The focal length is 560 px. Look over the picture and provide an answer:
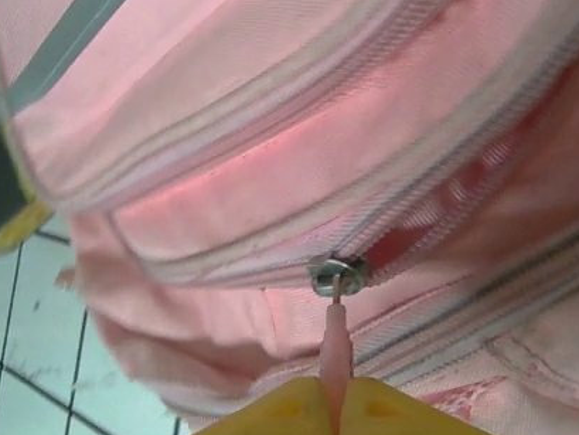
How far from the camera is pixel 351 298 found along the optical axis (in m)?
0.145

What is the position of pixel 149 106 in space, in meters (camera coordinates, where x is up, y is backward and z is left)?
(0.031, -0.160, 0.039)

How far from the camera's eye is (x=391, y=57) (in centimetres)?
12.0

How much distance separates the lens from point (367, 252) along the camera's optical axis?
5.12 inches

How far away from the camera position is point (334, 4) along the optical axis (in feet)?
0.387

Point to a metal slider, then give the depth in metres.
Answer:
[337,275], 0.127 metres

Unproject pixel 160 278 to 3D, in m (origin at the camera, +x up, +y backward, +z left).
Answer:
(-0.019, -0.182, 0.041)

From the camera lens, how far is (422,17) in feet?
0.369

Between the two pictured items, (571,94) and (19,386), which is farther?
(19,386)

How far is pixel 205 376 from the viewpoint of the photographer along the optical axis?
18.9 cm

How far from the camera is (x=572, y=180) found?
12.4cm

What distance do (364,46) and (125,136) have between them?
0.082 meters

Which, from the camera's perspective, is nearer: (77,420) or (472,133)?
(472,133)

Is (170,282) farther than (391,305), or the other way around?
(170,282)

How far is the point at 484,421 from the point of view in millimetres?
139

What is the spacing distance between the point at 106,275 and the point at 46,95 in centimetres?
7.5

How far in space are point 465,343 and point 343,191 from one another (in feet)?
0.160

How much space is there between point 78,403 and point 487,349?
290mm
